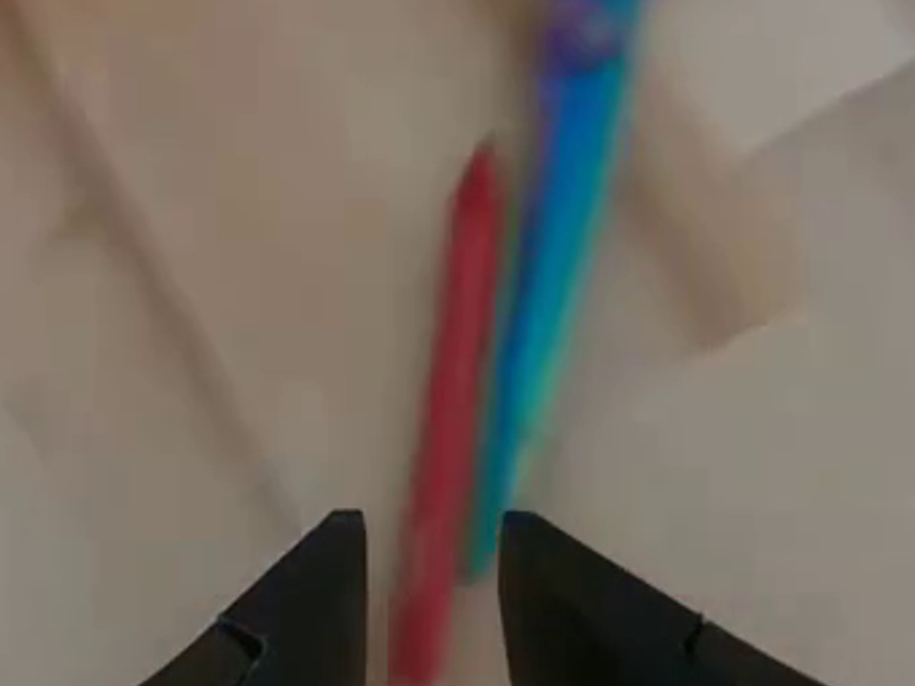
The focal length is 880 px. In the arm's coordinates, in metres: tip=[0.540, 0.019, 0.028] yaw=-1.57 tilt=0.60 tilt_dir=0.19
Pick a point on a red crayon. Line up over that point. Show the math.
Red crayon: at (437, 412)
Going straight down, the gripper lands at: (445, 554)
Error right in the picture: about -0.001 m
Error up in the picture: about 0.023 m
Picture right, in the arm's axes = (cos(yaw), sin(yaw)) = (cos(-1.57), sin(-1.57)) = (0.001, -1.000)
Picture up, in the arm's axes = (-sin(yaw), cos(yaw)) = (1.000, 0.001)
Move = error right * picture right + error up * picture up = -0.001 * (0.001, -1.000) + 0.023 * (1.000, 0.001) = (0.023, 0.001) m
Target = tip + move = (0.540, 0.019) + (0.023, 0.001) = (0.563, 0.020) m
Length of the move = sqrt(0.023^2 + 0.001^2) = 0.023 m
Lined up to begin with (within 0.02 m)? 0.023 >= 0.02, so no
